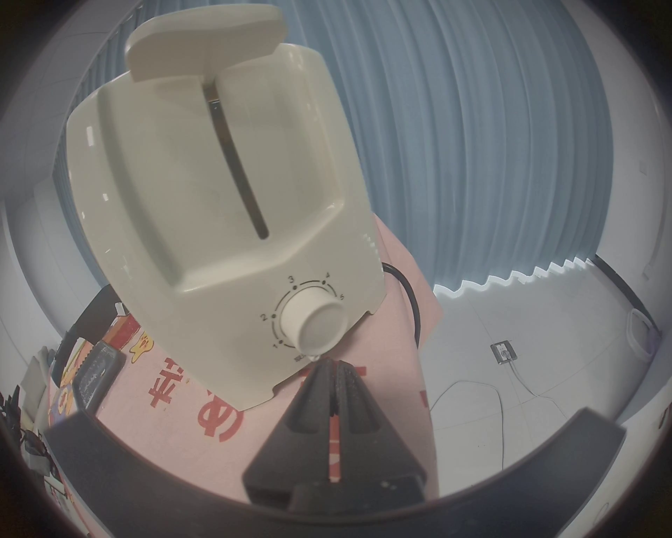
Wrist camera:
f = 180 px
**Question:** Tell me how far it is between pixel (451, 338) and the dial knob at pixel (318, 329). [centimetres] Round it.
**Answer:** That's roughly 102 centimetres.

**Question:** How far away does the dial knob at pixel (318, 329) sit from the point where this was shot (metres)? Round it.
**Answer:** That's 0.07 metres.

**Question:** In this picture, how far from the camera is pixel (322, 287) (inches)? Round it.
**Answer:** The depth is 3 inches.

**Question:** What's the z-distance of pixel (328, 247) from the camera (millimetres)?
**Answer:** 81 millimetres from the camera.

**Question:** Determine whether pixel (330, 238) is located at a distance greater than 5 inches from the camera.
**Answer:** No.

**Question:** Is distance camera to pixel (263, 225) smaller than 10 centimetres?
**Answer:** Yes.

